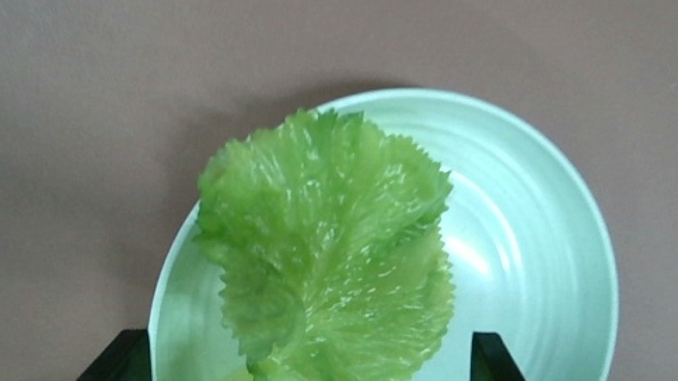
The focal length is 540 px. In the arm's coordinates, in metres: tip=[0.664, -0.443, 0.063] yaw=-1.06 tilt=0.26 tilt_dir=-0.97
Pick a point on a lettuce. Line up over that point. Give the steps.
Lettuce: pixel (325, 250)
Spot straight below the gripper: (295, 330)
Offset right in the picture ≈ 0.012 m
Offset up in the picture ≈ 0.026 m
Picture right, in the arm's axes = (cos(yaw), sin(yaw)) = (cos(-1.06), sin(-1.06)) = (0.489, -0.872)
Picture up, in the arm's axes = (-sin(yaw), cos(yaw)) = (0.872, 0.489)
Move = offset right × picture right + offset up × picture up = 0.012 × (0.489, -0.872) + 0.026 × (0.872, 0.489) = (0.029, 0.002) m
Goal = tip + move = (0.664, -0.443) + (0.029, 0.002) = (0.693, -0.441) m
Length of the move = √(0.029² + 0.002²) = 0.029 m
Lined up to begin with (within 0.02 m)? 0.029 ≥ 0.02, so no
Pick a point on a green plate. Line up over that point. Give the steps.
Green plate: pixel (538, 250)
Spot straight below the gripper: (295, 330)
Offset right in the picture ≈ 0.114 m
Offset up in the picture ≈ 0.014 m
Picture right, in the arm's axes = (cos(yaw), sin(yaw)) = (cos(-1.06), sin(-1.06)) = (0.489, -0.872)
Picture up, in the arm's axes = (-sin(yaw), cos(yaw)) = (0.872, 0.489)
Move = offset right × picture right + offset up × picture up = 0.114 × (0.489, -0.872) + 0.014 × (0.872, 0.489) = (0.068, -0.093) m
Goal = tip + move = (0.664, -0.443) + (0.068, -0.093) = (0.732, -0.536) m
Length of the move = √(0.068² + (-0.093)²) = 0.115 m
Lined up to begin with (within 0.02 m)? 0.115 ≥ 0.02, so no
